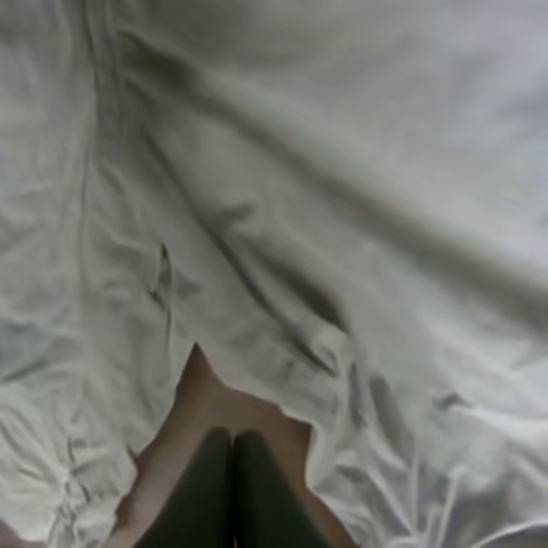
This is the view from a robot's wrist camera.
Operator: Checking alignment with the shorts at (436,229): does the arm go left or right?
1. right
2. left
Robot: 1
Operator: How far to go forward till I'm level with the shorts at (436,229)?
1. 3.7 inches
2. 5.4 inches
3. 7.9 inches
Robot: 1
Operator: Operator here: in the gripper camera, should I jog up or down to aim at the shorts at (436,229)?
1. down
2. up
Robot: 2
